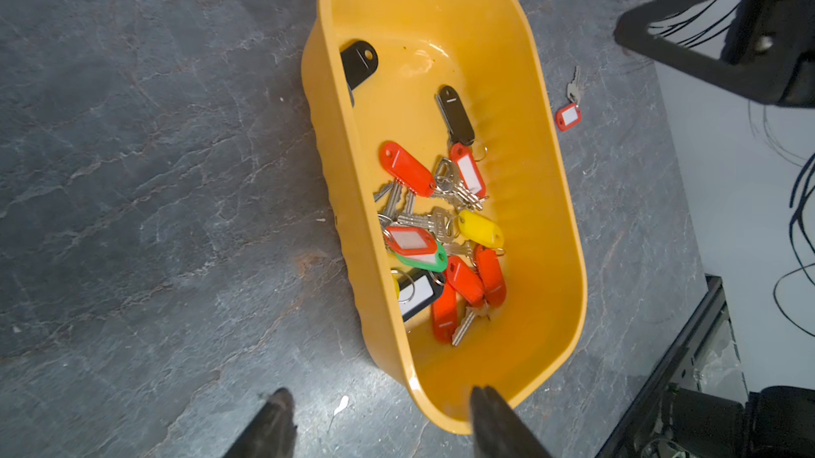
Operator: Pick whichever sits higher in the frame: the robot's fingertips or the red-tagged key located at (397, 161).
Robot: The red-tagged key located at (397, 161).
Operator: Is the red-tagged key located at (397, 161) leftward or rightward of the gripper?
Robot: Right.
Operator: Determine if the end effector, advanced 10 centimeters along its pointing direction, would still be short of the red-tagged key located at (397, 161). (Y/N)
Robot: Y.
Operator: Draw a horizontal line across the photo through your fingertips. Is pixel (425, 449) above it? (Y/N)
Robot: N.
